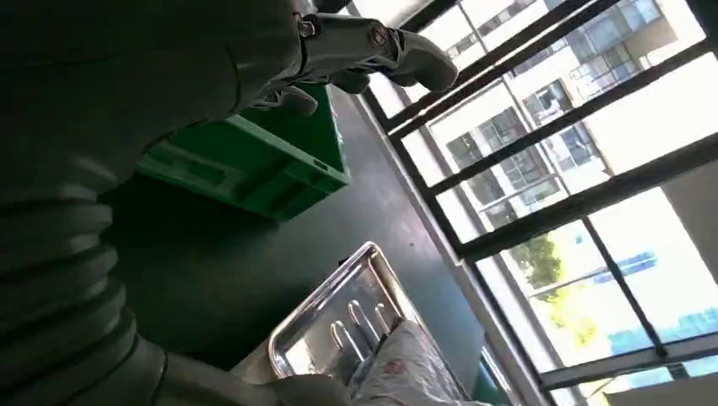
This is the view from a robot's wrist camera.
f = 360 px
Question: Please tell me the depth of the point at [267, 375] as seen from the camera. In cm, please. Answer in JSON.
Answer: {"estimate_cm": 25.5}

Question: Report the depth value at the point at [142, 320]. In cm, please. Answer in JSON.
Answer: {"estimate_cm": 26.3}

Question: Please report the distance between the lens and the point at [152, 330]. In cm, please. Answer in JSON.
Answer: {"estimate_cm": 26.5}

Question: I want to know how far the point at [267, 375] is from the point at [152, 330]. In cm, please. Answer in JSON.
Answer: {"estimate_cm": 9.2}

